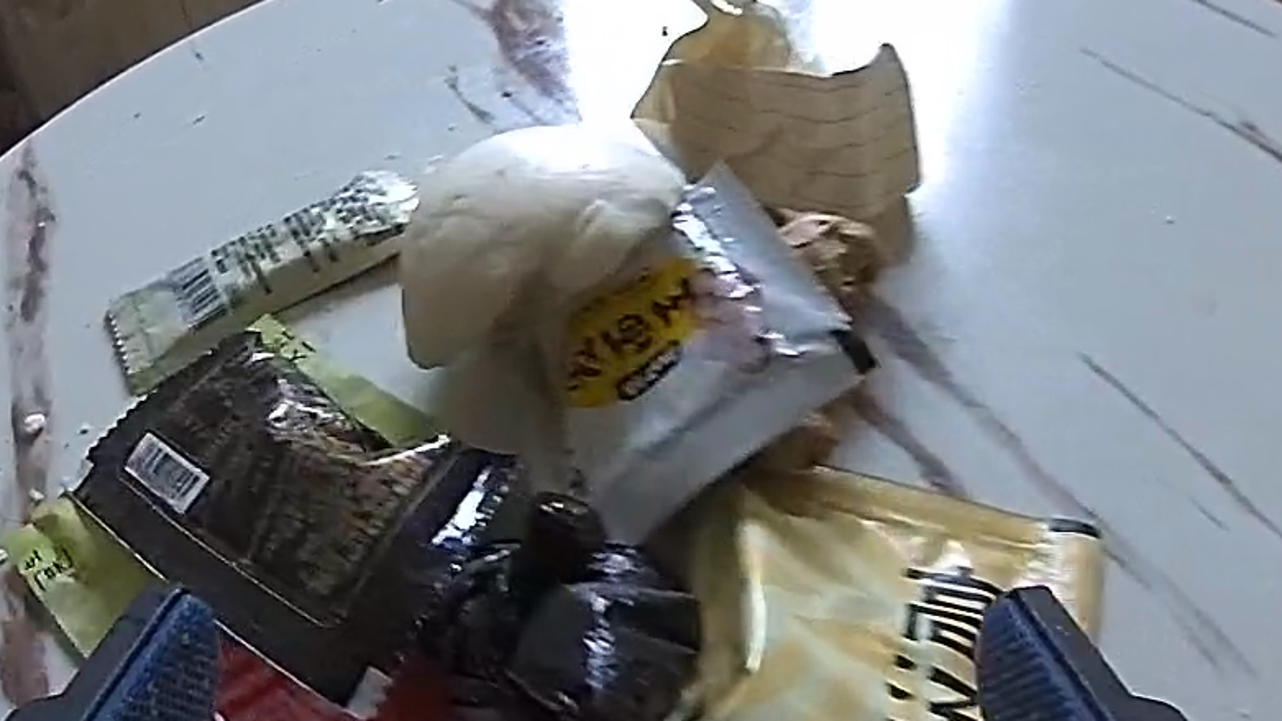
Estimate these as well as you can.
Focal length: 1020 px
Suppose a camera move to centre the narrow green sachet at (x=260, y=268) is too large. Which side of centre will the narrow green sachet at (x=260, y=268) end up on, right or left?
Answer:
right
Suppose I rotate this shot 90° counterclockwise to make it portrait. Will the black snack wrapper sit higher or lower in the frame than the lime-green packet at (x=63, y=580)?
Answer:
higher
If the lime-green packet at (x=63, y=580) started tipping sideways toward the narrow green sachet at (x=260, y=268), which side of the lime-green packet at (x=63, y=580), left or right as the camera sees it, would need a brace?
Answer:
right
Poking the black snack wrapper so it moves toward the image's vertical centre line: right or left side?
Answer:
left
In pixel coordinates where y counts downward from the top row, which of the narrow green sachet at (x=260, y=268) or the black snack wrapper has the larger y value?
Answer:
the black snack wrapper
